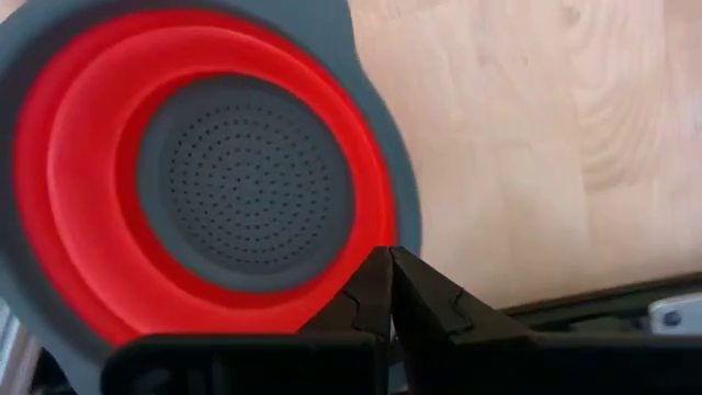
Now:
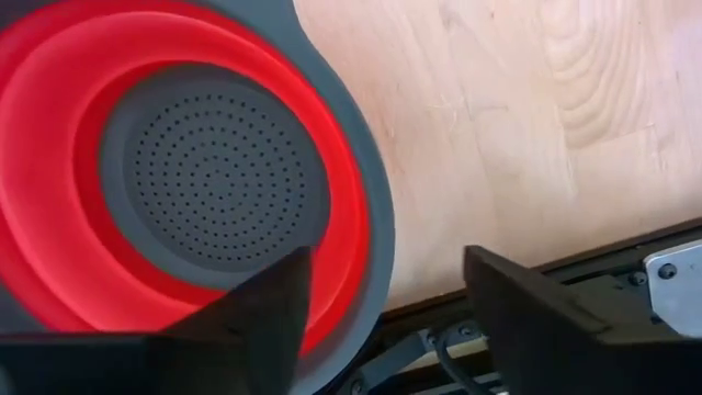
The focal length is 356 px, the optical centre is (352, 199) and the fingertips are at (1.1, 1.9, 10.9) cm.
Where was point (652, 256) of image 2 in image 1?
[657, 302]
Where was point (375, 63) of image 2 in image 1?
[411, 91]
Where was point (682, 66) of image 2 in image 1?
[700, 124]
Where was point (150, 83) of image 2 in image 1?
[193, 92]
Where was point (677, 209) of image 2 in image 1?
[683, 259]
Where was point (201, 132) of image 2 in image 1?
[237, 138]
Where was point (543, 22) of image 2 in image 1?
[573, 72]
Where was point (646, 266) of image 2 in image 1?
[651, 311]
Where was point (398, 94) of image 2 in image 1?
[428, 123]
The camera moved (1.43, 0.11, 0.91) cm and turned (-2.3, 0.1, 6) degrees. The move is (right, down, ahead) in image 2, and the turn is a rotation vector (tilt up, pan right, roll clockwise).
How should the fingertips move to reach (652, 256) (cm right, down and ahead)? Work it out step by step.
In image 1: (657, 302)
Lens distortion: small
Corrected for the turn = (657, 302) rotated by (2.3, -0.1, -6) degrees = (661, 255)
Disparity in x = 661 − 652 = 9 px, too small to triangulate
Estimated depth ≈ 21.2 cm
Right of the camera ≈ 18.1 cm
Down from the camera ≈ 3.4 cm
From the fingertips = (right, down, depth) − fingertips = (18.1, 3.4, 21.2) − (1.1, 1.9, 10.9) = (17.0, 1.5, 10.3) cm
Would the fingertips close on that exact spot? no
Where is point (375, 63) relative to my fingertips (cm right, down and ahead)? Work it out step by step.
In image 1: (411, 91)
Lens distortion: small
Corrected for the turn = (411, 91) rotated by (2.3, -0.1, -6) degrees = (399, 70)
Disparity in x = 399 − 375 = 24 px
Pixels from centre = 399 − 352 = 47 px
Depth = (focal length × move right − pixels from centre × move ahead) / disparity = (356 × 1.43 − 47 × 0.91) / 24 = (509.08 − 42.77) / 24 = 466.31 / 24 = 19.4 cm
Right of the camera = (x − centre x) × depth / focal length = (375 − 352) × 19.4 / 356 = 1.3 cm
Down from the camera = (y − centre y) × depth / focal length = (63 − 199) × 19.4 / 356 = -7.4 cm
From the fingertips = (right, down, depth) − fingertips = (1.3, -7.4, 19.4) − (1.1, 1.9, 10.9) = (0.2, -9.3, 8.5) cm
Would the fingertips close on that exact spot? no
